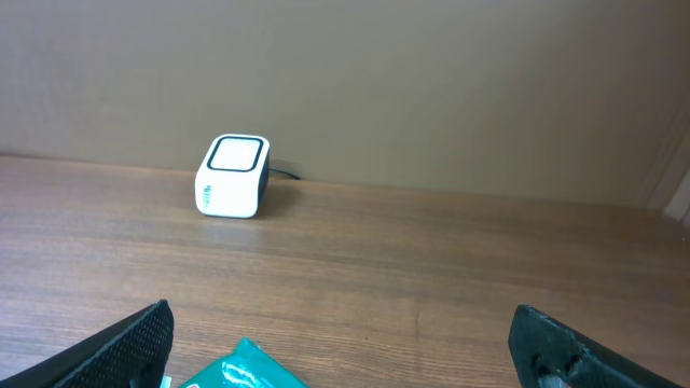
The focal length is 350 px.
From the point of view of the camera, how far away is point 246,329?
324 mm

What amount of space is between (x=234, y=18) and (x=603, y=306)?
2.042ft

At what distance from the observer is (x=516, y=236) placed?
50.8 centimetres

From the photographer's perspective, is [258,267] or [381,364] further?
[258,267]

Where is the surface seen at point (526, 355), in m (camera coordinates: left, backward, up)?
(-0.046, -0.087, -0.041)

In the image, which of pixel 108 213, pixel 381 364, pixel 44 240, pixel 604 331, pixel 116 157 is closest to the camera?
pixel 381 364

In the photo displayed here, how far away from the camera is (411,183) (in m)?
0.64

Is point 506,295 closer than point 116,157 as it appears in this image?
Yes

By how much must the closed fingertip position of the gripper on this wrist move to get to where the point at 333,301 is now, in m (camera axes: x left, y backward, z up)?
(0.008, -0.270, -0.078)

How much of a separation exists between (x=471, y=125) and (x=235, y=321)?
1.549ft

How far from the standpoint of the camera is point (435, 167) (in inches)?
24.51

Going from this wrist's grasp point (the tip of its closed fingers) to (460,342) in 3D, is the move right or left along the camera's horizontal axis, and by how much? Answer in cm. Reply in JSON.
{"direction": "right", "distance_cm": 11.2}

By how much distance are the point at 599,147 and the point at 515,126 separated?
0.15m

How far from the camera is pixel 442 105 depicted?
575 mm

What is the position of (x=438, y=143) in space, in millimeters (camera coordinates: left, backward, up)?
(-166, -603, 84)

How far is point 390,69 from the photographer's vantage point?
555 mm

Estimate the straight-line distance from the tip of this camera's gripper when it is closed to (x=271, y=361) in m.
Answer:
0.21

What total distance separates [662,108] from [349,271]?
1.874 feet

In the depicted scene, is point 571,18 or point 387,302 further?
point 571,18

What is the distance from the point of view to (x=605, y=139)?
582 millimetres

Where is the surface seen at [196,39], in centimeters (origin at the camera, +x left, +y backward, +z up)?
(23.0, -55.2, 24.4)

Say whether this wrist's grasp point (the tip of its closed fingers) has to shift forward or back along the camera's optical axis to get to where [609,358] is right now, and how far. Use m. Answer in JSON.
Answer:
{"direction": "back", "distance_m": 0.030}

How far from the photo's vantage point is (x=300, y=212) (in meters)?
0.53

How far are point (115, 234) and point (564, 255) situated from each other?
0.60m

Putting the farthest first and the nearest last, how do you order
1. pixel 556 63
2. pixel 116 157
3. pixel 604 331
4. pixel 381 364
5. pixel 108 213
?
pixel 116 157
pixel 556 63
pixel 108 213
pixel 604 331
pixel 381 364

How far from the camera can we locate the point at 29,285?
35.7 centimetres

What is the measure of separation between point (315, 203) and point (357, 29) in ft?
0.91
